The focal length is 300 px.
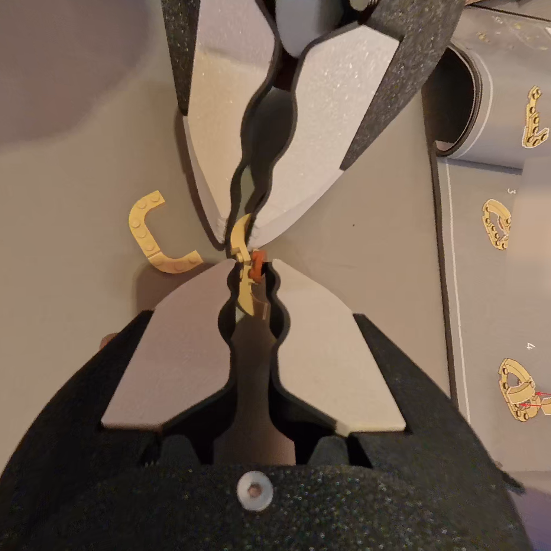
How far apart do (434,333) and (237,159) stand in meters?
0.145

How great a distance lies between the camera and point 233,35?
0.100 meters

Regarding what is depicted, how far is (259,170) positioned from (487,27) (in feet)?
0.696

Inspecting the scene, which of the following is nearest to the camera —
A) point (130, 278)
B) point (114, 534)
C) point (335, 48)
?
point (114, 534)

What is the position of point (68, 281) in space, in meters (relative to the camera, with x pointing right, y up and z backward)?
(-0.104, -0.003, -0.142)

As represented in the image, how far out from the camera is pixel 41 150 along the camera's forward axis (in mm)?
156

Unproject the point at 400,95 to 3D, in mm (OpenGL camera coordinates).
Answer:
(41, 60, -106)

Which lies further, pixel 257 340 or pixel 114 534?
pixel 257 340

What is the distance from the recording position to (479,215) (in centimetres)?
20.3

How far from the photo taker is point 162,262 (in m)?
0.152

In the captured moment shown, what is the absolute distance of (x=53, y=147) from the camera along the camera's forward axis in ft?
0.518

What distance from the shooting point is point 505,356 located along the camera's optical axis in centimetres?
18.1

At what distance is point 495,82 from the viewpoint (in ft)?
0.589

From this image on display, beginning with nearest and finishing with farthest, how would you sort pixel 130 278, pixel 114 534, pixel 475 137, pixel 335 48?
pixel 114 534 < pixel 335 48 < pixel 130 278 < pixel 475 137

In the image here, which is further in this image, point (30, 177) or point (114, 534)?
point (30, 177)

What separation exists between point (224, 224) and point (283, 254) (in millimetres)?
49

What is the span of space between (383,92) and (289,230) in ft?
0.276

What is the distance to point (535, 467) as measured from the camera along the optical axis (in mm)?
168

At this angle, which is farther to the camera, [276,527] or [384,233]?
[384,233]

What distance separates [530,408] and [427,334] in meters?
0.069

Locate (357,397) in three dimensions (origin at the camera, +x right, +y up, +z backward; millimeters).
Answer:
(19, -29, -71)

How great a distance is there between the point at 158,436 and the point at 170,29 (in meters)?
0.123

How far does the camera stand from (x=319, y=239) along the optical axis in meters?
0.179
